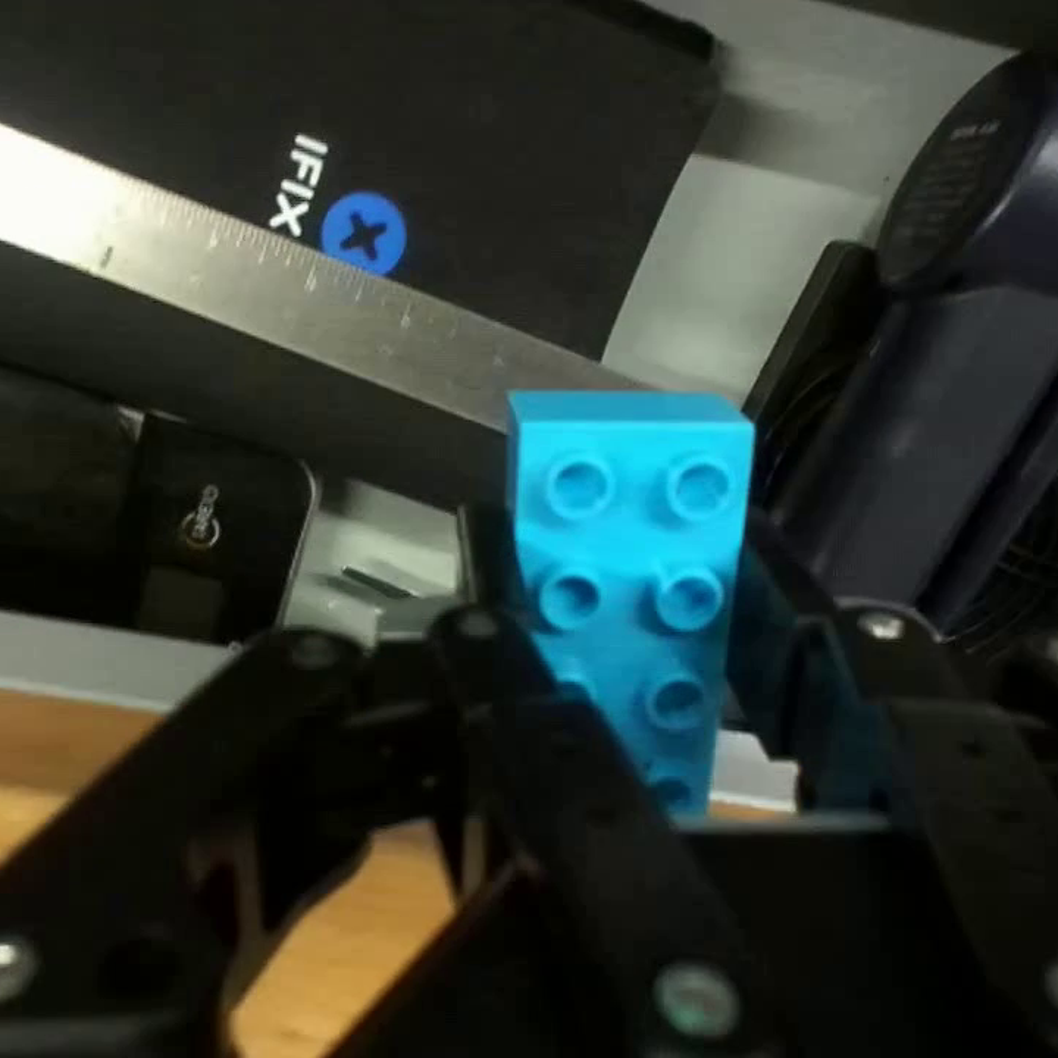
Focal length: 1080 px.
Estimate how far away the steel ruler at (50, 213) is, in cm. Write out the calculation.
True size: about 2.7 cm
Opposite edges: (35, 253), (74, 154)
Size in the image = sqrt((74 - 35)^2 + (253 - 154)^2) = 106 px
Distance from the camera = focal length * true size / size in the image = 1080 * 2.7 / 106 = 27.5 cm
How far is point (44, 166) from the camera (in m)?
0.271
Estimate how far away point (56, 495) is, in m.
0.295
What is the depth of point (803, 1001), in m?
0.077
